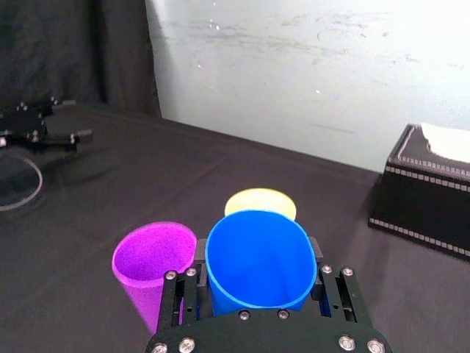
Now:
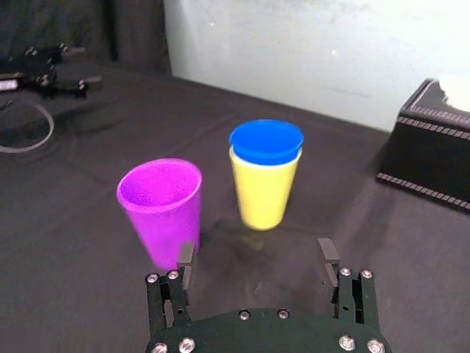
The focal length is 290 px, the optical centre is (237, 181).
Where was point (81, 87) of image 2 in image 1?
[72, 141]
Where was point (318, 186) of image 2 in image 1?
[312, 234]
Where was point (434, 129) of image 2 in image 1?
[422, 178]
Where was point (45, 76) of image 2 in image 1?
[36, 133]
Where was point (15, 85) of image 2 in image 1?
[4, 142]
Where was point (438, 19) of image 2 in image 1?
[411, 63]
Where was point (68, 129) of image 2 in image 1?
[57, 180]
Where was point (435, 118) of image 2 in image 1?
[422, 167]
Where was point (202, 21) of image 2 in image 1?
[189, 64]
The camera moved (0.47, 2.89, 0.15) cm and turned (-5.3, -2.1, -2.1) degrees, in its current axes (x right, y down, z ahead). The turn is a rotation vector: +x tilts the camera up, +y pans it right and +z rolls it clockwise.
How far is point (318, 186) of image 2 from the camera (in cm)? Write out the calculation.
Match in image 1: (312, 234)
Lens distortion: small
Corrected for the turn = (312, 234) rotated by (5.3, 2.1, 2.1) degrees = (321, 210)
Disparity in y = 210 - 186 = 24 px
Pixels from centre = 210 - 181 = 29 px
Depth = (focal length · move down - pixels from centre · move ahead) / disparity = (290 · 2.89 - 29 · 0.15) / 24 = (838.1 - 4.35) / 24 = 833.75 / 24 = 34.7 cm
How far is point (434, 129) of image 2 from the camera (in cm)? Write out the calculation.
Match in image 1: (422, 178)
Lens distortion: small
Corrected for the turn = (422, 178) rotated by (5.3, 2.1, 2.1) degrees = (439, 158)
Disparity in y = 158 - 129 = 29 px
Pixels from centre = 158 - 181 = -23 px
Depth = (focal length · move down - pixels from centre · move ahead) / disparity = (290 · 2.89 - (-23) · 0.15) / 29 = (838.1 - (-3.45)) / 29 = 841.55 / 29 = 29.0 cm
